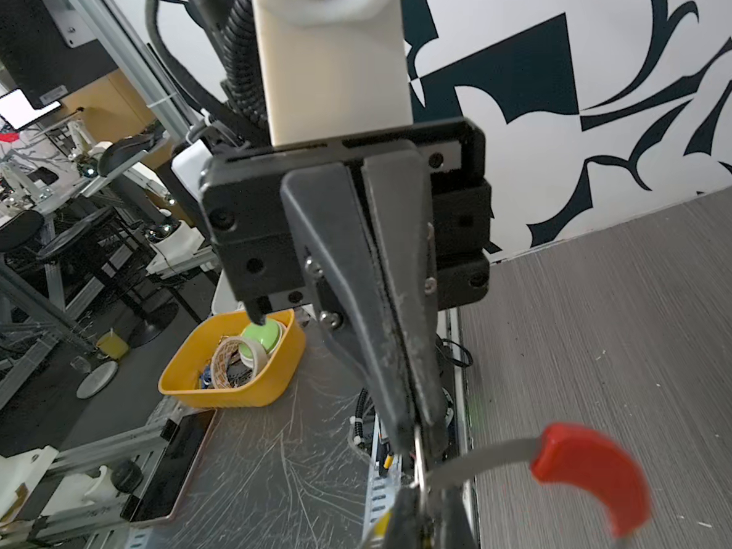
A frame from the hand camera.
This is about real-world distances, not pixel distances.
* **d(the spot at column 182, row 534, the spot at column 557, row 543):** 48.1 centimeters.
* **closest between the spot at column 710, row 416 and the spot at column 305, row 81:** The spot at column 305, row 81.
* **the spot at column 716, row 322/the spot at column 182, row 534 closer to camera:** The spot at column 716, row 322.
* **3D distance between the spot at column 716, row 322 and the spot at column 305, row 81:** 52.3 centimeters.
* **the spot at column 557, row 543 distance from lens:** 36.8 centimeters.
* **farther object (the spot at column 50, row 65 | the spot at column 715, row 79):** The spot at column 50, row 65.
